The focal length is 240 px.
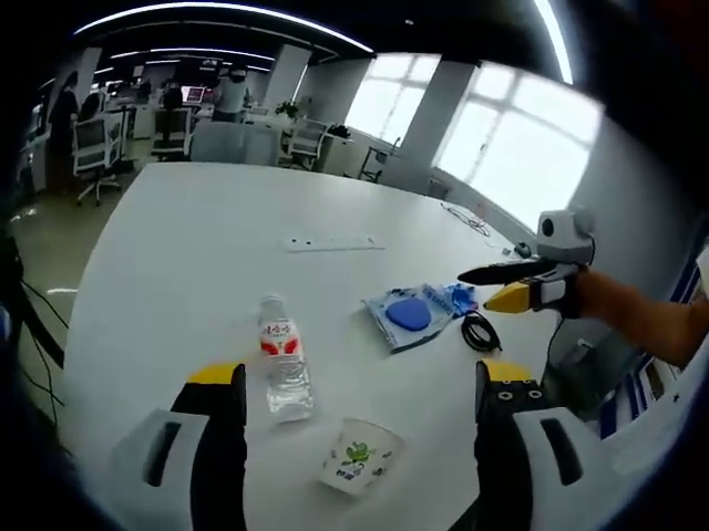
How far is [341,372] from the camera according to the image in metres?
0.300

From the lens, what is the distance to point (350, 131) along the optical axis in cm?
390.0

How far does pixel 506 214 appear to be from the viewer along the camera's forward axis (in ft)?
6.891

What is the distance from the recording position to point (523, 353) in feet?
1.587

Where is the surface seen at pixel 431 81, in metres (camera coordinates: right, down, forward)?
(1.023, -2.632, 2.500)

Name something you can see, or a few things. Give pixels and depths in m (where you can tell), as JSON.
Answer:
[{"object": "white tabletop", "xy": [199, 254], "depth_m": 0.359}, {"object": "clear bottle", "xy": [283, 365]}, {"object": "black cable", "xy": [480, 331]}, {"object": "blue-and-white packet", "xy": [408, 318], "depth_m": 0.431}]

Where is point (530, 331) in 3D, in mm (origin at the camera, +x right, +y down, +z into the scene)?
(557, 225, 595)

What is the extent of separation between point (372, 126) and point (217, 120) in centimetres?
264.2

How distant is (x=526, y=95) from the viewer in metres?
1.612

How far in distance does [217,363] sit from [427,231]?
2.841 feet

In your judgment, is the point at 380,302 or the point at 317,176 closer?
the point at 380,302

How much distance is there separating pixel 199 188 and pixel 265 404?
0.621 metres

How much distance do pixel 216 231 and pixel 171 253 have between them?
12.2 centimetres

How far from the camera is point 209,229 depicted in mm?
426

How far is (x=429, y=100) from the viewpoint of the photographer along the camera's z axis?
8.538ft

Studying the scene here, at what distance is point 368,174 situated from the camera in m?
3.250

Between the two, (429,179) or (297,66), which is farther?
(297,66)

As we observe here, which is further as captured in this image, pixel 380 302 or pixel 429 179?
pixel 429 179
